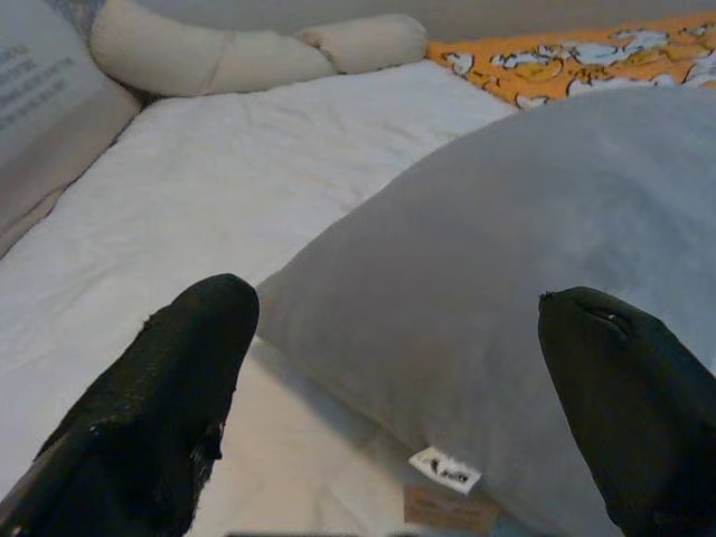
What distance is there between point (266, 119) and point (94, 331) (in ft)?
1.812

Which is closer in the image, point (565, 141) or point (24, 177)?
point (565, 141)

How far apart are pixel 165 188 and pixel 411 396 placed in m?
0.549

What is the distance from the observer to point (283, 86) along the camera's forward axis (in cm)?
100.3

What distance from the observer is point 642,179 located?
225mm

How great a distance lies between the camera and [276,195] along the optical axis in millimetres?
585

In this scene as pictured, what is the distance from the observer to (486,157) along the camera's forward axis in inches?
10.18

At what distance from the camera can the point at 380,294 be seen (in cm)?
22.3

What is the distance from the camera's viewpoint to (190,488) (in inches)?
2.71

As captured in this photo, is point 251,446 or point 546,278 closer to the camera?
point 546,278

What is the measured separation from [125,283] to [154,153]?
37.7 centimetres

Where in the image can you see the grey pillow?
(527, 302)

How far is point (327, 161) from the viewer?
661 mm

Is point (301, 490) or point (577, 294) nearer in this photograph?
point (577, 294)

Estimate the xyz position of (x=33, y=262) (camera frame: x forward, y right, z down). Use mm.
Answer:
(498, -362, -9)

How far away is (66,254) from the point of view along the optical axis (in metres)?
0.506

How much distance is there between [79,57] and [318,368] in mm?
880

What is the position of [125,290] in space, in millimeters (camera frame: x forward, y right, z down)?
(440, -229, 20)
